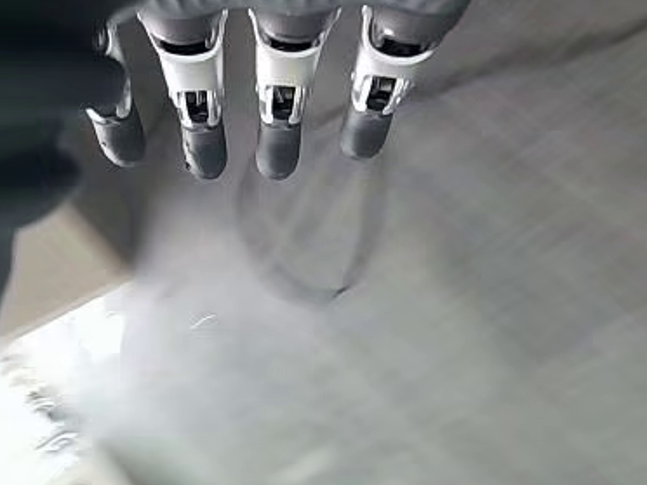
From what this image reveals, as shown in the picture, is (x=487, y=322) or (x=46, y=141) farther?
(x=487, y=322)

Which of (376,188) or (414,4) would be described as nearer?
(414,4)

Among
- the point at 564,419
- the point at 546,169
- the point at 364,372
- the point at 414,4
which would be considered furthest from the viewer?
the point at 364,372

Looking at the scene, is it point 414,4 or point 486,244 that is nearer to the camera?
point 414,4

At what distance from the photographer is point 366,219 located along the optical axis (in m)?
0.90

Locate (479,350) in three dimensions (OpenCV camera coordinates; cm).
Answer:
(23.0, 16.3, 88.1)

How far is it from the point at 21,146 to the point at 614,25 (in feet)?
2.20

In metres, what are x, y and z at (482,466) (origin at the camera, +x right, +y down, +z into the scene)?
(0.260, 0.376, 0.980)

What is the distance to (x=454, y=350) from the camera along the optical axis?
908 mm

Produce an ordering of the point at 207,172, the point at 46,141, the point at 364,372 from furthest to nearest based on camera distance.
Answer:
the point at 364,372, the point at 207,172, the point at 46,141

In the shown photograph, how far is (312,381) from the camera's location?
1.18 metres

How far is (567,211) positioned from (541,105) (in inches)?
5.17

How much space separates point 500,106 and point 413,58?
0.60 metres

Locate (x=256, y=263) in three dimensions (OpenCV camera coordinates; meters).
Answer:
(-0.139, 0.043, 1.123)

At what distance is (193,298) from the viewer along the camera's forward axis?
1347 mm

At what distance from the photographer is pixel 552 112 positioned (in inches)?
26.53

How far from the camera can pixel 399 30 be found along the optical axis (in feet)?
0.42

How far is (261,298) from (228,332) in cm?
20.6

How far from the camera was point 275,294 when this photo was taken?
1129 millimetres

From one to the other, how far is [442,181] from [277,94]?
2.155ft

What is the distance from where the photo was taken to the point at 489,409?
91.8 cm

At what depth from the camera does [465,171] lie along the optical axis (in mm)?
765

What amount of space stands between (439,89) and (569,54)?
0.15 metres
